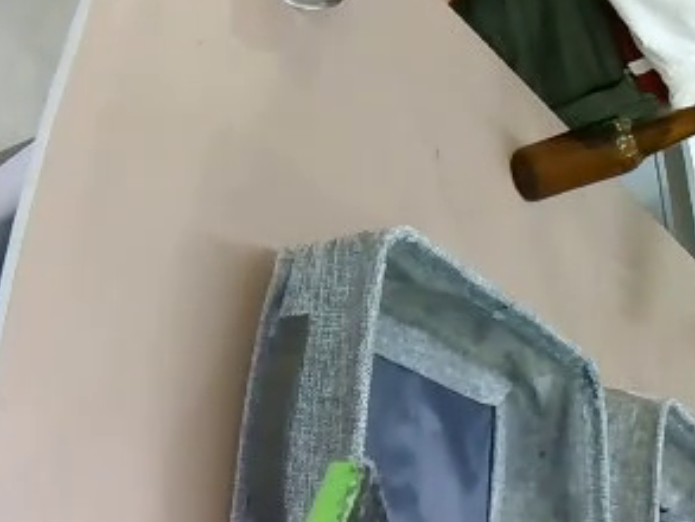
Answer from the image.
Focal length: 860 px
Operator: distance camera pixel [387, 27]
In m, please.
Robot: ~0.682 m
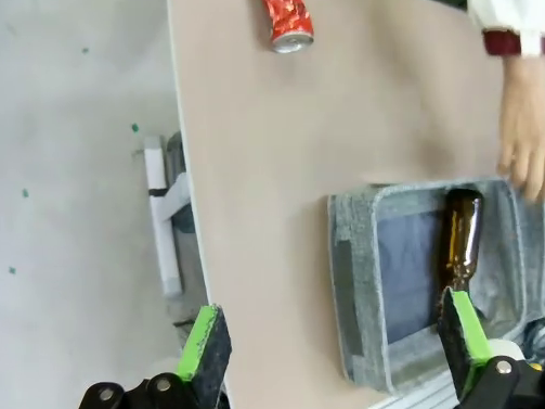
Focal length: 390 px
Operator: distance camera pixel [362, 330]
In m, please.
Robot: ~0.396 m
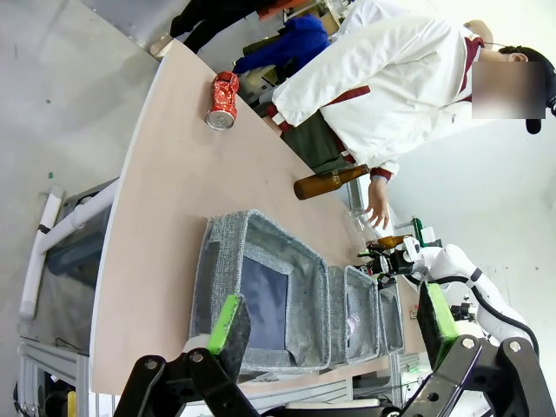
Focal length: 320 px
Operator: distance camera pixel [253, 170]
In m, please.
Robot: ~0.667 m
